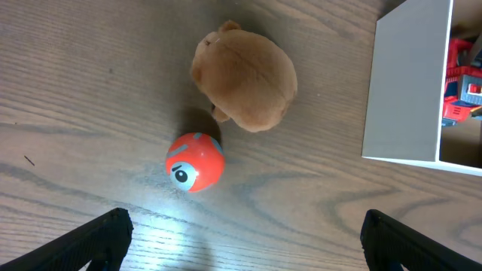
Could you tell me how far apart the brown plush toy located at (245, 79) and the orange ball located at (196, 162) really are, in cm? 8.6 cm
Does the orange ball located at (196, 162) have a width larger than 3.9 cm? Yes
